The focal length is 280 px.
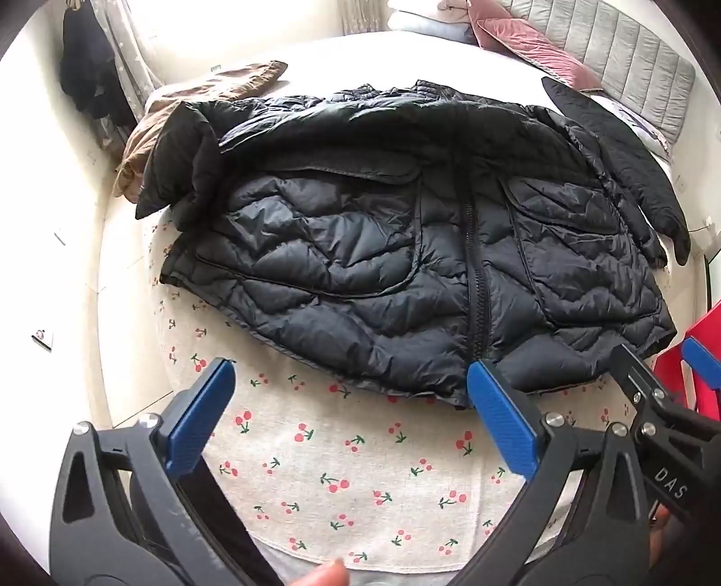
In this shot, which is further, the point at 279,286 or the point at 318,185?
the point at 318,185

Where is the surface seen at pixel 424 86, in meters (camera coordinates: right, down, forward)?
(0.160, -0.436, 0.463)

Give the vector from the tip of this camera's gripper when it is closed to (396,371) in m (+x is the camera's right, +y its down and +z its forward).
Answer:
(0.030, 0.019, 0.038)

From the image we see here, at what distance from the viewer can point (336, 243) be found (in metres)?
0.227

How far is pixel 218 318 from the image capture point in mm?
223

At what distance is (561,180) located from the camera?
0.932 ft

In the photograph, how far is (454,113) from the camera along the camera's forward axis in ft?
0.892

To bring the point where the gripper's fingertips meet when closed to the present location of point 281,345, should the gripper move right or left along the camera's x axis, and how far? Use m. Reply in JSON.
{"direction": "left", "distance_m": 0.048}

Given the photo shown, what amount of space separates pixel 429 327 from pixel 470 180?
0.699ft

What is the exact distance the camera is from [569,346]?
0.161m

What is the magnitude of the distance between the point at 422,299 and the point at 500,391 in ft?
0.378

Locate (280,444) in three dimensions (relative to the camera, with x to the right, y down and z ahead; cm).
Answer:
(-4.8, 10.8, 16.3)

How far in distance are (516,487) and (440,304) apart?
15.1cm

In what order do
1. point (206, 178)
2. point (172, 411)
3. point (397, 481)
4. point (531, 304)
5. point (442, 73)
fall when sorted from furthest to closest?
point (442, 73) > point (206, 178) > point (531, 304) > point (397, 481) > point (172, 411)

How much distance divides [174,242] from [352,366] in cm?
22.8

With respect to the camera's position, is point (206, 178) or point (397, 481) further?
point (206, 178)

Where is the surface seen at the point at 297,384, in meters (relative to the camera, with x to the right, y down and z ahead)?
(-0.039, 0.071, 0.191)

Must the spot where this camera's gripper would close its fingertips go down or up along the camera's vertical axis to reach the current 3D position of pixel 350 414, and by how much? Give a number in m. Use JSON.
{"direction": "down", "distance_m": 0.052}

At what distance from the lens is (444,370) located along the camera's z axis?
16.7cm

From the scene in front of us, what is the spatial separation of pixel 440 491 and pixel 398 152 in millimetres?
329

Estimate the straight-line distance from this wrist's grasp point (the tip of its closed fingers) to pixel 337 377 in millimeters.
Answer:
54

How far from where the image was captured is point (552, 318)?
178 mm

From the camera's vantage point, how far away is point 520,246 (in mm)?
226

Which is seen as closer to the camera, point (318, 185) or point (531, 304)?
point (531, 304)

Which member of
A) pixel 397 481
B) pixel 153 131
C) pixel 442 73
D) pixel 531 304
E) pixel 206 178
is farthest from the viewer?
pixel 442 73

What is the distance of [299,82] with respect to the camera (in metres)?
0.603

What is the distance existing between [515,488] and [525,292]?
0.500ft
